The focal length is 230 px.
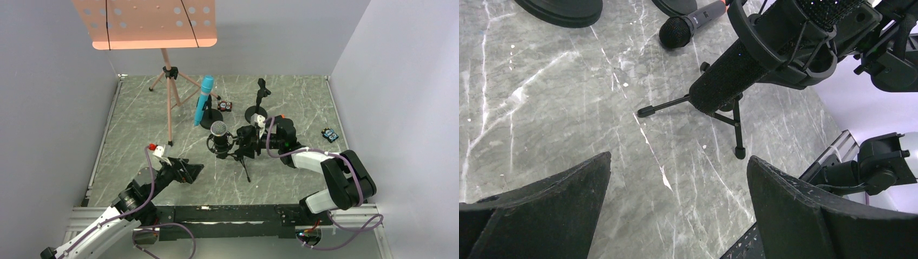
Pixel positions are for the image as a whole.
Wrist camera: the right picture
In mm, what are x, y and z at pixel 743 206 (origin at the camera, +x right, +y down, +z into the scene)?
(82, 112, 345)

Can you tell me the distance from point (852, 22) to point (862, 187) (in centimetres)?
33.3

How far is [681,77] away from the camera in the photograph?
1.261 feet

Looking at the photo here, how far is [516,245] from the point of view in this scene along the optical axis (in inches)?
2.68

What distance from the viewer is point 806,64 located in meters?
0.152

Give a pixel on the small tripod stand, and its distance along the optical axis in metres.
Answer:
(736, 126), 0.347 metres

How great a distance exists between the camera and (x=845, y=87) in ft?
2.205

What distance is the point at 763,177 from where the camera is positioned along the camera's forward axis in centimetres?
11.6

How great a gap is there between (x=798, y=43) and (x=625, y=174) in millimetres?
212

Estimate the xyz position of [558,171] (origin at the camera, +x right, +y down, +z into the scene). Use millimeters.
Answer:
(-128, 39, 228)

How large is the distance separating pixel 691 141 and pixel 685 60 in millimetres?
156

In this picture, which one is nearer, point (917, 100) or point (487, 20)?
point (487, 20)

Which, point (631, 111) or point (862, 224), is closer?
point (862, 224)

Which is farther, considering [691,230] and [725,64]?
[691,230]

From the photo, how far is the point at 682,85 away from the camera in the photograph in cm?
37.8

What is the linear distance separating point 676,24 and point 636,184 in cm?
24.8

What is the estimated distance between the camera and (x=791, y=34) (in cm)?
15.1

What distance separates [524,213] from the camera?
0.071 metres
